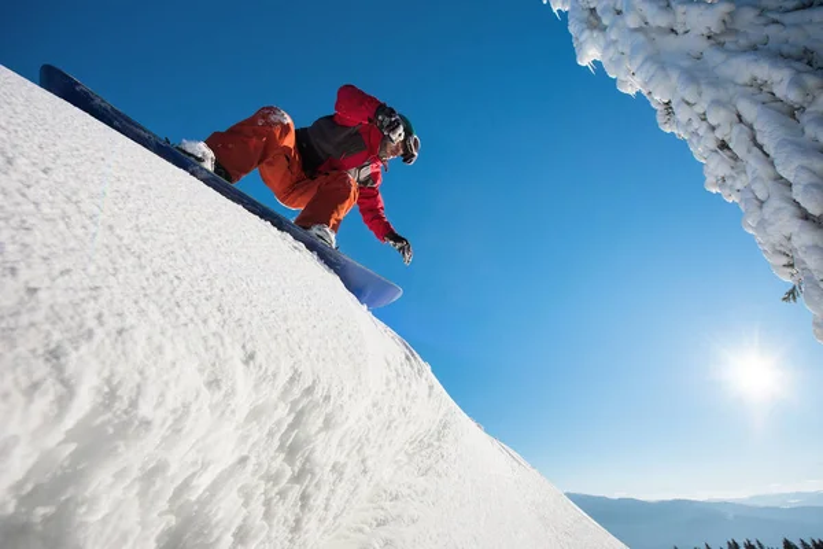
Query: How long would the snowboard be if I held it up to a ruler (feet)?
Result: 4.3ft.
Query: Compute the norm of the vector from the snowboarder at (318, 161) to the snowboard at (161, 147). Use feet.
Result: 3.1ft.
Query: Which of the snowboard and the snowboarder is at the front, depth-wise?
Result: The snowboard.
